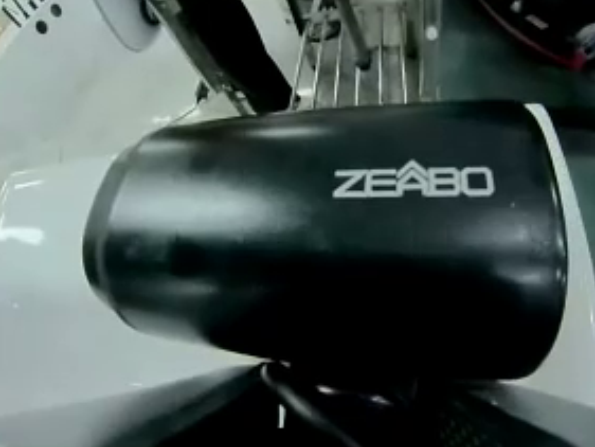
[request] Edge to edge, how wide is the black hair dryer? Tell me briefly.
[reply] Best guess: 0.067 meters.
